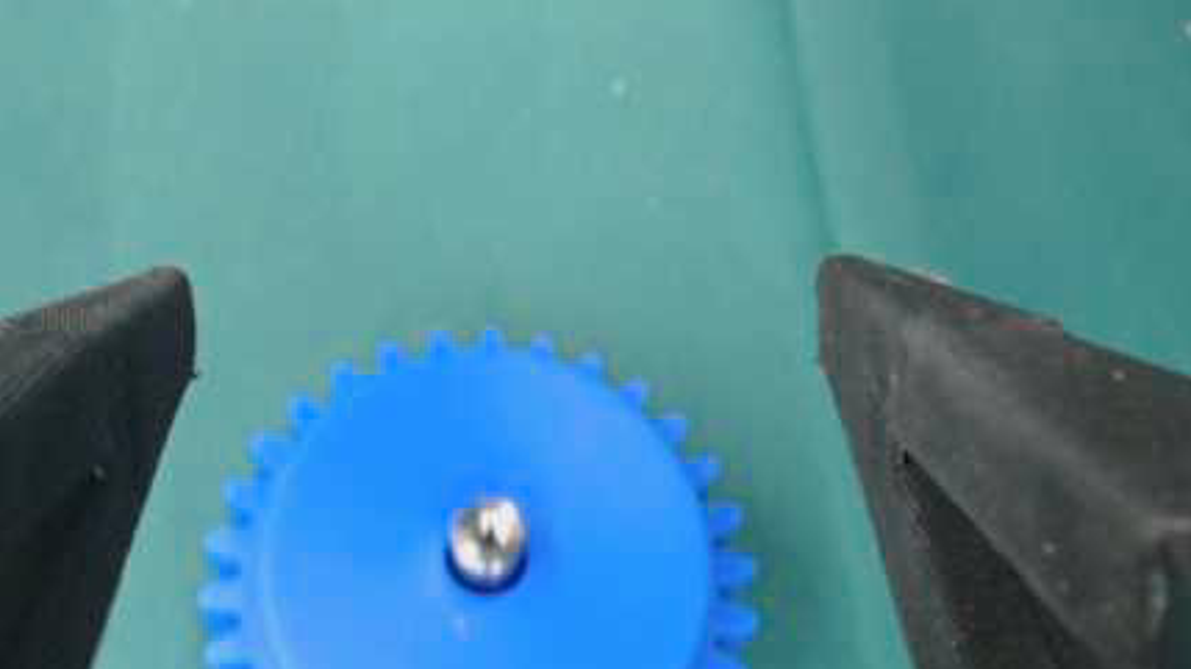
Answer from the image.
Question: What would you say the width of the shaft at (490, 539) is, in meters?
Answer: 0.011 m

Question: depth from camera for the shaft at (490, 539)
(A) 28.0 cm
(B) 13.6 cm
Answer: A

